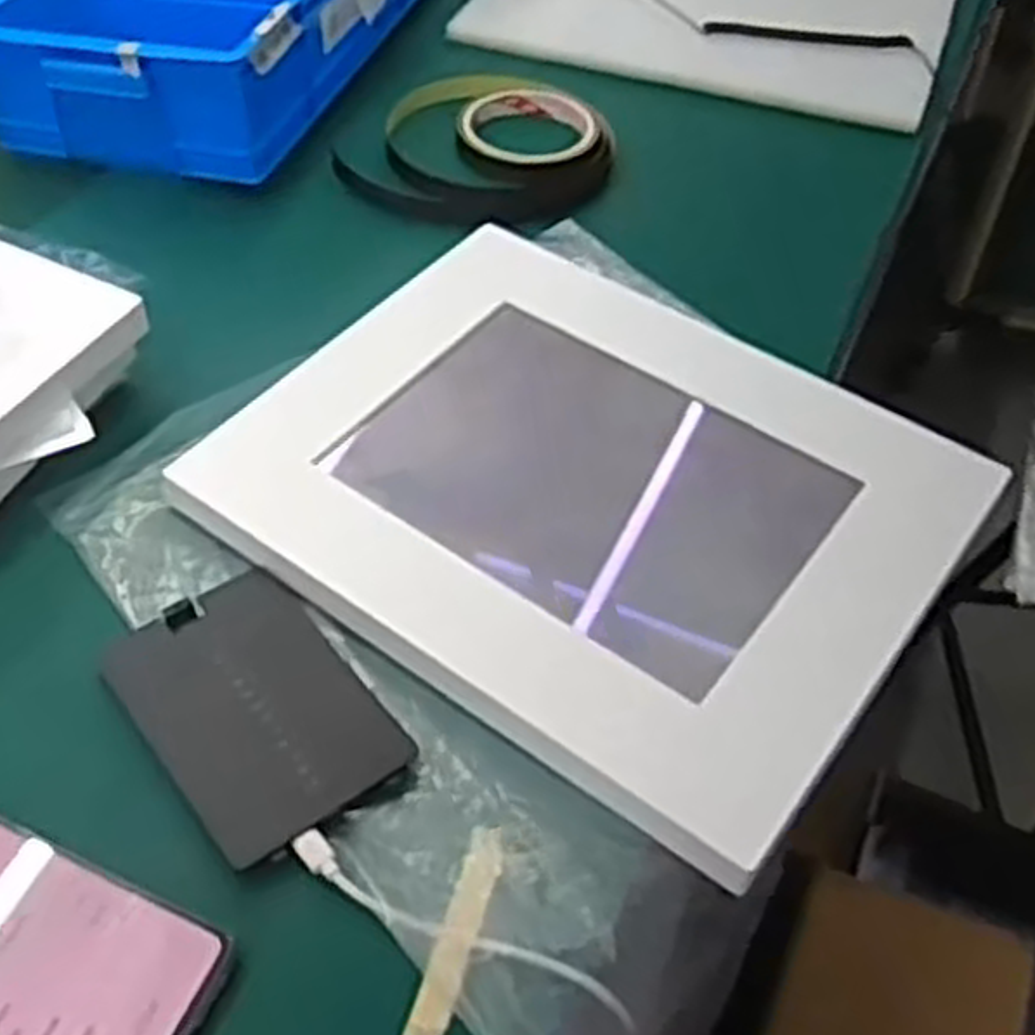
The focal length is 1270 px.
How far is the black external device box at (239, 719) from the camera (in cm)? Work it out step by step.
Edges: (181, 600), (330, 820)
True span ~ 10.8 cm
Apparent span = sqrt((330 - 181)**2 + (820 - 600)**2) = 266 px
Depth = focal length * true span / apparent span = 1270 * 10.8 / 266 = 51.6 cm
